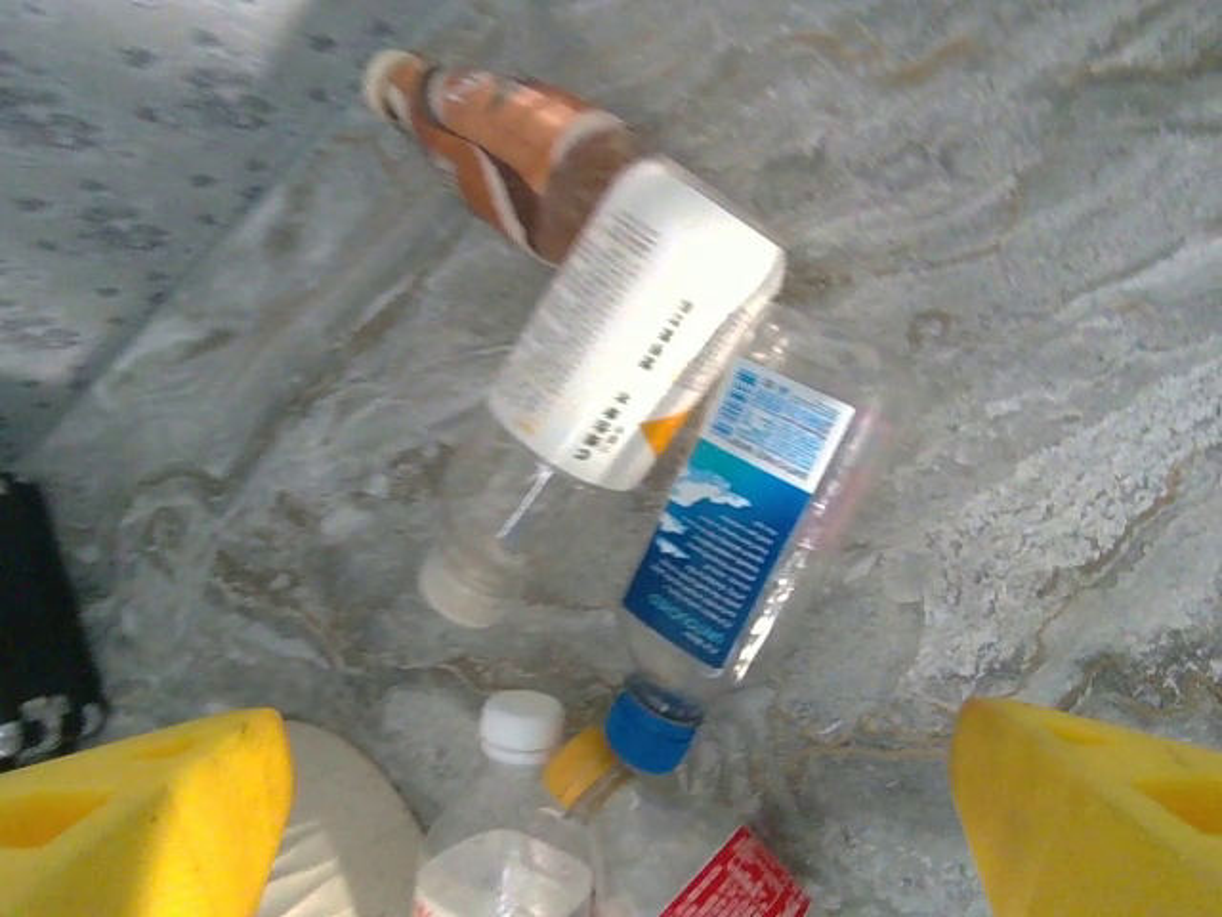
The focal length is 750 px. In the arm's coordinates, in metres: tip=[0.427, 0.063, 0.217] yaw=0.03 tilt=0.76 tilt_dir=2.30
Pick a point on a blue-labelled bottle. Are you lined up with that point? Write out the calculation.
Blue-labelled bottle: pixel (736, 535)
Going straight down, the gripper lands at: (908, 610)
Error right in the picture ~ -0.038 m
Error up in the picture ~ 0.026 m
Picture right, in the arm's axes = (cos(yaw), sin(yaw)) = (cos(0.03), sin(0.03)) = (1.000, 0.030)
Picture up, in the arm's axes = (-sin(yaw), cos(yaw)) = (-0.030, 1.000)
Move = error right * picture right + error up * picture up = -0.038 * (1.000, 0.030) + 0.026 * (-0.030, 1.000) = (-0.039, 0.025) m
Goal = tip + move = (0.427, 0.063) + (-0.039, 0.025) = (0.388, 0.088) m
Length of the move = sqrt((-0.039)**2 + 0.025**2) = 0.046 m
Lined up (within 0.02 m)? 0.046 >= 0.02, so no
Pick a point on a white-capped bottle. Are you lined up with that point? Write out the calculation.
White-capped bottle: pixel (506, 822)
Going straight down, the gripper lands at: (908, 610)
Error right in the picture ~ -0.151 m
Error up in the picture ~ -0.086 m
Picture right, in the arm's axes = (cos(yaw), sin(yaw)) = (cos(0.03), sin(0.03)) = (1.000, 0.030)
Picture up, in the arm's axes = (-sin(yaw), cos(yaw)) = (-0.030, 1.000)
Move = error right * picture right + error up * picture up = -0.151 * (1.000, 0.030) + (-0.086) * (-0.030, 1.000) = (-0.148, -0.091) m
Goal = tip + move = (0.427, 0.063) + (-0.148, -0.091) = (0.279, -0.028) m
Length of the move = sqrt((-0.148)**2 + (-0.091)**2) = 0.174 m
Lined up (within 0.02 m)? 0.174 >= 0.02, so no
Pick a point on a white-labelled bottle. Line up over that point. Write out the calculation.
White-labelled bottle: pixel (631, 325)
Going straight down, the gripper lands at: (908, 610)
Error right in the picture ~ -0.065 m
Error up in the picture ~ 0.093 m
Picture right, in the arm's axes = (cos(yaw), sin(yaw)) = (cos(0.03), sin(0.03)) = (1.000, 0.030)
Picture up, in the arm's axes = (-sin(yaw), cos(yaw)) = (-0.030, 1.000)
Move = error right * picture right + error up * picture up = -0.065 * (1.000, 0.030) + 0.093 * (-0.030, 1.000) = (-0.068, 0.091) m
Goal = tip + move = (0.427, 0.063) + (-0.068, 0.091) = (0.359, 0.154) m
Length of the move = sqrt((-0.068)**2 + 0.091**2) = 0.114 m
Lined up before moving (within 0.02 m)? 0.114 >= 0.02, so no
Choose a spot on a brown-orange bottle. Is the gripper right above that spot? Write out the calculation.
Brown-orange bottle: pixel (506, 144)
Going straight down, the gripper lands at: (908, 610)
Error right in the picture ~ -0.113 m
Error up in the picture ~ 0.167 m
Picture right, in the arm's axes = (cos(yaw), sin(yaw)) = (cos(0.03), sin(0.03)) = (1.000, 0.030)
Picture up, in the arm's axes = (-sin(yaw), cos(yaw)) = (-0.030, 1.000)
Move = error right * picture right + error up * picture up = -0.113 * (1.000, 0.030) + 0.167 * (-0.030, 1.000) = (-0.118, 0.164) m
Goal = tip + move = (0.427, 0.063) + (-0.118, 0.164) = (0.309, 0.227) m
Length of the move = sqrt((-0.118)**2 + 0.164**2) = 0.202 m
Lined up (within 0.02 m)? 0.202 >= 0.02, so no
